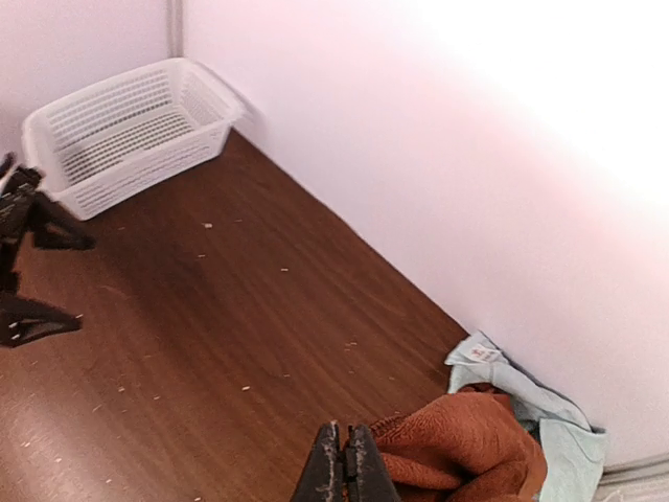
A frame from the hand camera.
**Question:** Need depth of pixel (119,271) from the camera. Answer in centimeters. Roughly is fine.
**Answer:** Approximately 44 centimeters.

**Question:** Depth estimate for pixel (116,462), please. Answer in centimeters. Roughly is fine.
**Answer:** It's roughly 30 centimeters from the lens.

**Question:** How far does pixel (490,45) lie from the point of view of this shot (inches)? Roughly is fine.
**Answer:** Its depth is about 11 inches.

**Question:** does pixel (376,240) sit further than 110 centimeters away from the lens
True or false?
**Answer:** false

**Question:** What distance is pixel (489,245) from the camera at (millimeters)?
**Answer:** 410 millimeters.

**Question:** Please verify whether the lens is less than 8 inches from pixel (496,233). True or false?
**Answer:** false

